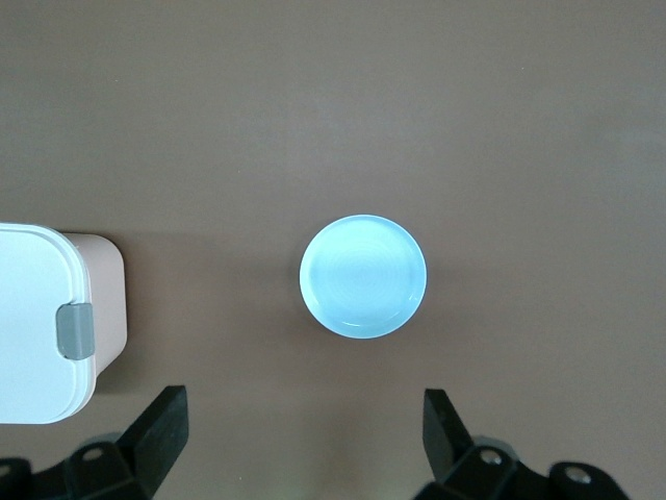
(1) I'd like to know the width of the light blue plate. Answer in inches. Tell me briefly.
Solution: Approximately 7.2 inches.
(2) what length is the grey latch
Answer in inches. Answer in a sentence.
Solution: It measures roughly 2.6 inches.
(3) Give the depth of the grey latch relative to the camera. Answer in inches. Answer in a sentence.
Solution: I'd say 17.7 inches.
